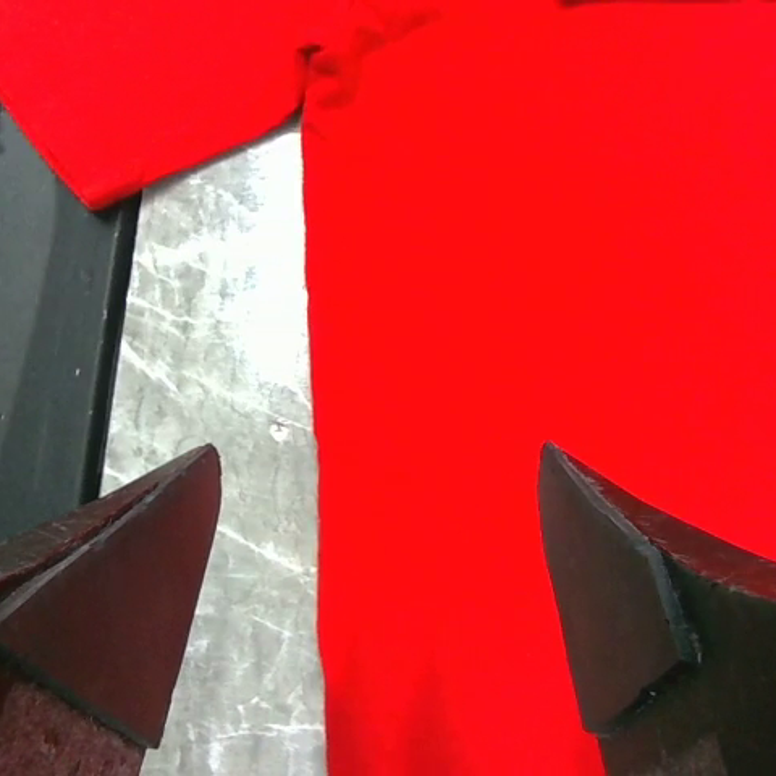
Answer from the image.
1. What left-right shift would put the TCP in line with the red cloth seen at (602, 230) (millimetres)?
Right 92 millimetres.
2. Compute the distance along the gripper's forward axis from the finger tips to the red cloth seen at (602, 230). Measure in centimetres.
14.5 centimetres.
